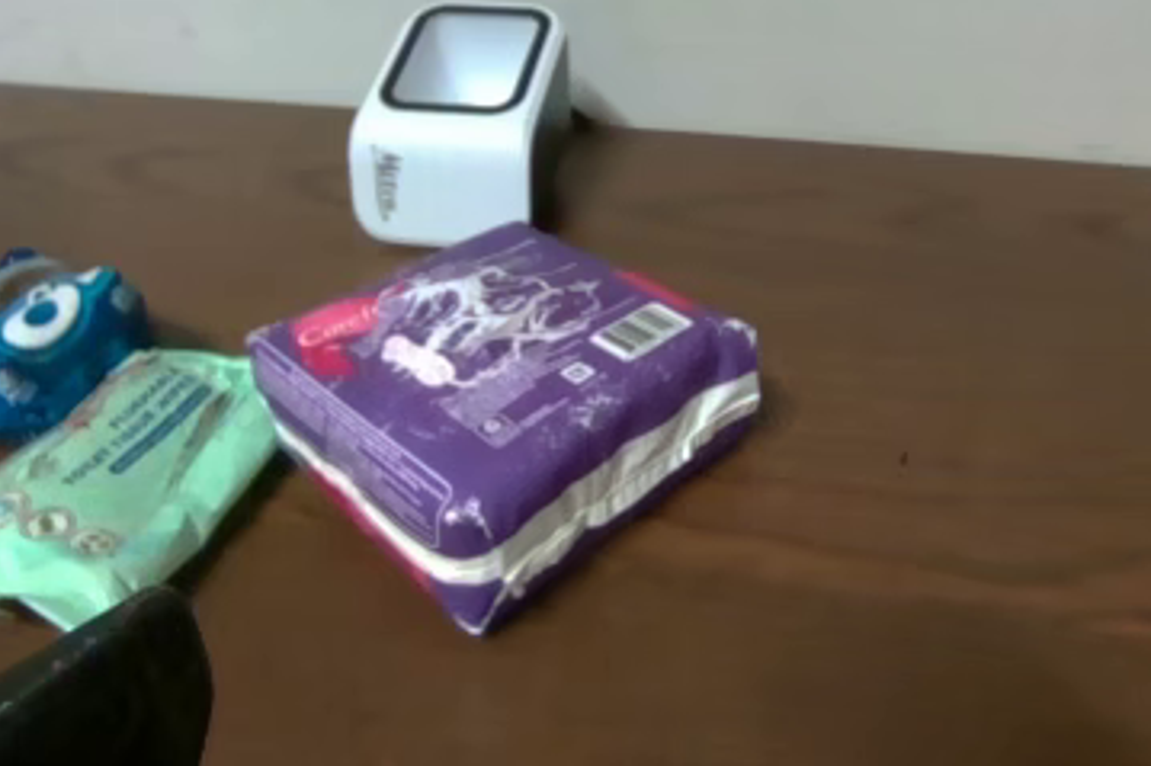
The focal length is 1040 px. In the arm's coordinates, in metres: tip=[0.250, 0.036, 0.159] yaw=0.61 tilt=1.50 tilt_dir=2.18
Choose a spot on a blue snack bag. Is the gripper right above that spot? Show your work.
Blue snack bag: at (24, 338)
Spot straight below the gripper: below the image
Error right in the image ≈ -0.228 m
Error up in the image ≈ 0.227 m
Image right, in the arm's axes = (cos(yaw), sin(yaw)) = (cos(0.61), sin(0.61)) = (0.820, 0.573)
Image up, in the arm's axes = (-sin(yaw), cos(yaw)) = (-0.573, 0.820)
Move = error right * image right + error up * image up = -0.228 * (0.820, 0.573) + 0.227 * (-0.573, 0.820) = (-0.317, 0.055) m
New position = tip + move = (0.250, 0.036) + (-0.317, 0.055) = (-0.067, 0.091) m
Distance to move = sqrt((-0.317)^2 + 0.055^2) = 0.322 m
Lined up (within 0.02 m)? 0.322 >= 0.02, so no
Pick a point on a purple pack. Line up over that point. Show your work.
Purple pack: at (508, 405)
Spot straight below the gripper: below the image
Error right in the image ≈ -0.057 m
Error up in the image ≈ 0.184 m
Image right, in the arm's axes = (cos(yaw), sin(yaw)) = (cos(0.61), sin(0.61)) = (0.820, 0.573)
Image up, in the arm's axes = (-sin(yaw), cos(yaw)) = (-0.573, 0.820)
Move = error right * image right + error up * image up = -0.057 * (0.820, 0.573) + 0.184 * (-0.573, 0.820) = (-0.152, 0.118) m
New position = tip + move = (0.250, 0.036) + (-0.152, 0.118) = (0.098, 0.154) m
Distance to move = sqrt((-0.152)^2 + 0.118^2) = 0.192 m
Lined up to begin with (within 0.02 m)? 0.192 >= 0.02, so no
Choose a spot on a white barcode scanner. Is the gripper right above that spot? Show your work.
White barcode scanner: at (450, 116)
Spot straight below the gripper: below the image
Error right in the image ≈ -0.118 m
Error up in the image ≈ 0.385 m
Image right, in the arm's axes = (cos(yaw), sin(yaw)) = (cos(0.61), sin(0.61)) = (0.820, 0.573)
Image up, in the arm's axes = (-sin(yaw), cos(yaw)) = (-0.573, 0.820)
Move = error right * image right + error up * image up = -0.118 * (0.820, 0.573) + 0.385 * (-0.573, 0.820) = (-0.317, 0.248) m
New position = tip + move = (0.250, 0.036) + (-0.317, 0.248) = (-0.067, 0.284) m
Distance to move = sqrt((-0.317)^2 + 0.248^2) = 0.402 m
Lined up (within 0.02 m)? 0.402 >= 0.02, so no
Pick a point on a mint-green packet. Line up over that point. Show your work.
Mint-green packet: at (91, 479)
Spot straight below the gripper: below the image
Error right in the image ≈ -0.189 m
Error up in the image ≈ 0.183 m
Image right, in the arm's axes = (cos(yaw), sin(yaw)) = (cos(0.61), sin(0.61)) = (0.820, 0.573)
Image up, in the arm's axes = (-sin(yaw), cos(yaw)) = (-0.573, 0.820)
Move = error right * image right + error up * image up = -0.189 * (0.820, 0.573) + 0.183 * (-0.573, 0.820) = (-0.260, 0.042) m
New position = tip + move = (0.250, 0.036) + (-0.260, 0.042) = (-0.010, 0.078) m
Distance to move = sqrt((-0.260)^2 + 0.042^2) = 0.263 m
Lined up to begin with (within 0.02 m)? 0.263 >= 0.02, so no
